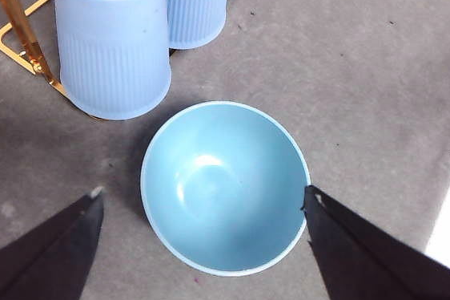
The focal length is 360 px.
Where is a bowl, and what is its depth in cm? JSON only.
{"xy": [224, 180], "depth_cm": 30.5}
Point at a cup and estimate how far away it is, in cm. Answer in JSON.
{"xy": [110, 0], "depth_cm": 18.6}
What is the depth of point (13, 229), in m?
0.272
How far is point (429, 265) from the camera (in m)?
0.075
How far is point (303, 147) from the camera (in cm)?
34.0
